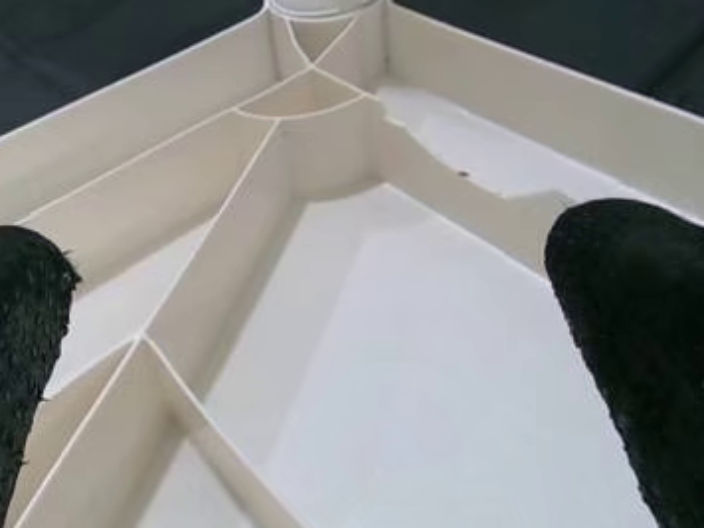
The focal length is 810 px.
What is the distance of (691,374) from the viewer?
0.263 ft

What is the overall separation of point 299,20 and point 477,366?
155 millimetres

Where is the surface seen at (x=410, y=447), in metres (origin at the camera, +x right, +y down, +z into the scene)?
(0.013, 0.043, 0.199)

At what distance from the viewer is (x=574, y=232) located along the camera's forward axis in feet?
0.32

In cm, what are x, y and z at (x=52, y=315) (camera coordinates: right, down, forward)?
(-3.6, 0.6, 9.6)

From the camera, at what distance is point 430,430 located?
0.664 ft

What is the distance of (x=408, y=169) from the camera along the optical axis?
265mm

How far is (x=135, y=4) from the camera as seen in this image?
414 mm

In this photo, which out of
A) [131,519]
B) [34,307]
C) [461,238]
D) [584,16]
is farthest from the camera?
[584,16]

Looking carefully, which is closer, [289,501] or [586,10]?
[289,501]

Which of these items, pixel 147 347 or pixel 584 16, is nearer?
pixel 147 347

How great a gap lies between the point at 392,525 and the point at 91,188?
0.14 m

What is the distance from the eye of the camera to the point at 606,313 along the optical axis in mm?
92

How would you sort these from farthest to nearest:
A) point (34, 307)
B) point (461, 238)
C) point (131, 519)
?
point (461, 238)
point (131, 519)
point (34, 307)

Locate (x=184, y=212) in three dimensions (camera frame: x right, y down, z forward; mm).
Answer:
(-56, -17, 267)

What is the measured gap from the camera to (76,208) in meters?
0.24

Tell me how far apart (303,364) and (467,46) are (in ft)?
0.43

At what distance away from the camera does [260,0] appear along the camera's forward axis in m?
0.39

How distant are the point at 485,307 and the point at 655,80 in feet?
0.43

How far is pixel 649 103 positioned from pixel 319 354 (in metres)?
0.12

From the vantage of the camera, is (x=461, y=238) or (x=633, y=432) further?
(x=461, y=238)

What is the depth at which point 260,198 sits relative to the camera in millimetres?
251

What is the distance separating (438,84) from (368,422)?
148mm
